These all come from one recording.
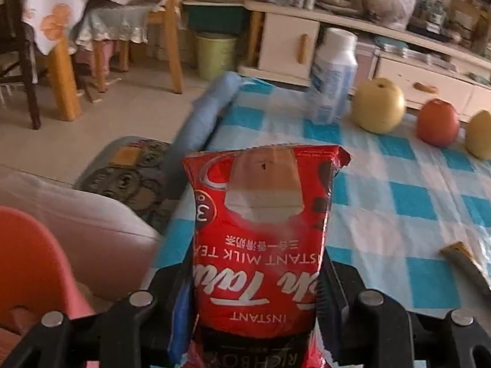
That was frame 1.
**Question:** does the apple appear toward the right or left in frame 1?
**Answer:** right

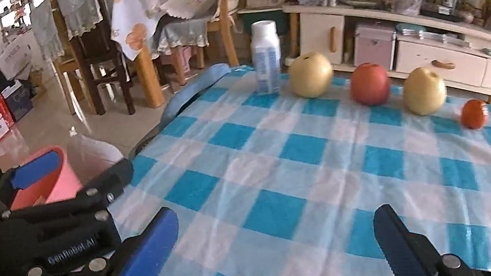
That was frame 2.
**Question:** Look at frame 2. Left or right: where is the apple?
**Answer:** right

